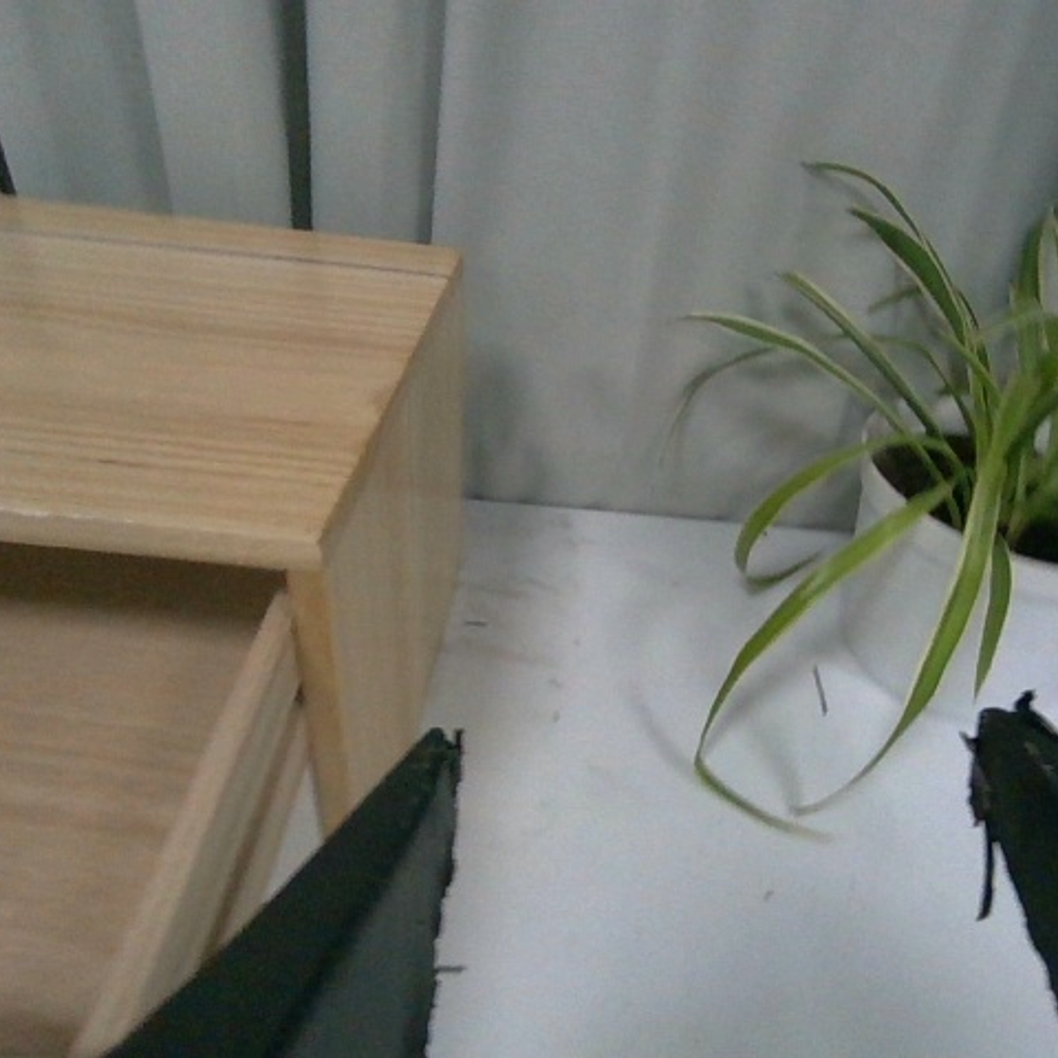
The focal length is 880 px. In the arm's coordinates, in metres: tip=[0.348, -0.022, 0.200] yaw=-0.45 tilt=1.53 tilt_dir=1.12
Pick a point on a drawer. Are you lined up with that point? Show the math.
Drawer: at (102, 743)
Going straight down, the gripper lands: below the image
Offset right in the image ≈ -0.153 m
Offset up in the image ≈ 0.128 m
Image right, in the arm's axes = (cos(yaw), sin(yaw)) = (cos(-0.45), sin(-0.45)) = (0.900, -0.435)
Image up, in the arm's axes = (-sin(yaw), cos(yaw)) = (0.435, 0.900)
Move = offset right × image right + offset up × image up = -0.153 × (0.900, -0.435) + 0.128 × (0.435, 0.900) = (-0.082, 0.182) m
New position = tip + move = (0.348, -0.022) + (-0.082, 0.182) = (0.266, 0.160) m
Length of the move = √((-0.082)² + 0.182²) = 0.200 m
Lined up (within 0.02 m)? 0.200 ≥ 0.02, so no
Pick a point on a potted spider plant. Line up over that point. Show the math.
Potted spider plant: at (1003, 417)
Going straight down, the gripper lands: below the image
Offset right in the image ≈ 0.196 m
Offset up in the image ≈ 0.320 m
Image right, in the arm's axes = (cos(yaw), sin(yaw)) = (cos(-0.45), sin(-0.45)) = (0.900, -0.435)
Image up, in the arm's axes = (-sin(yaw), cos(yaw)) = (0.435, 0.900)
Move = offset right × image right + offset up × image up = 0.196 × (0.900, -0.435) + 0.320 × (0.435, 0.900) = (0.316, 0.203) m
New position = tip + move = (0.348, -0.022) + (0.316, 0.203) = (0.664, 0.181) m
Length of the move = √(0.316² + 0.203²) = 0.376 m
Lined up to begin with (within 0.02 m)? 0.376 ≥ 0.02, so no
